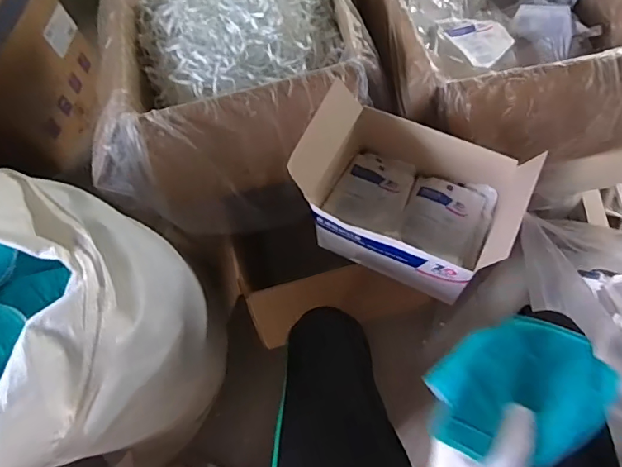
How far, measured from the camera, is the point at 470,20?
0.948m

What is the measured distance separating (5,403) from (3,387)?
1.8 centimetres

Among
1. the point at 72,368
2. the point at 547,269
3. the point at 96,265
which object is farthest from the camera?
the point at 547,269

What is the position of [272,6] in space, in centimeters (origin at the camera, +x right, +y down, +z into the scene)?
(-6.8, -41.1, 83.0)

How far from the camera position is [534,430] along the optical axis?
34.7 centimetres

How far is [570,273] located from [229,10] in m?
0.767

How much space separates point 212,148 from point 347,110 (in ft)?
0.834

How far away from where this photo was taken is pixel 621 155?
2.790 feet

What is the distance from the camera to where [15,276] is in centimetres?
64.3

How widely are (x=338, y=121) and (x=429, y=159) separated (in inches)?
8.39

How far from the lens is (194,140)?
2.665ft

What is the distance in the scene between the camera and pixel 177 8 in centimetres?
91.6

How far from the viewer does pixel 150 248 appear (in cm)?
71.9

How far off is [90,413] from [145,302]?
0.146 metres

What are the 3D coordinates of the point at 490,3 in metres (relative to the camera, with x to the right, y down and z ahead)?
(0.405, -0.520, 0.994)

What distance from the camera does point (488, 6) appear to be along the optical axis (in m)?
0.980

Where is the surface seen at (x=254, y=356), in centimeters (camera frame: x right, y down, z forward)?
(-13.0, 28.8, 116.1)

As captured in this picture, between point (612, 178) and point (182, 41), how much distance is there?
89.2 cm

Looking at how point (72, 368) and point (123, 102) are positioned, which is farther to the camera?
point (123, 102)

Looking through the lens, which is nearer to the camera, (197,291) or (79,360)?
(79,360)

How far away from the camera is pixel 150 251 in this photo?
0.715 m

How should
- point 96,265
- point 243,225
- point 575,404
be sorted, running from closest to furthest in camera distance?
point 575,404 → point 96,265 → point 243,225

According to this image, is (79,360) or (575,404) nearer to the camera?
(575,404)
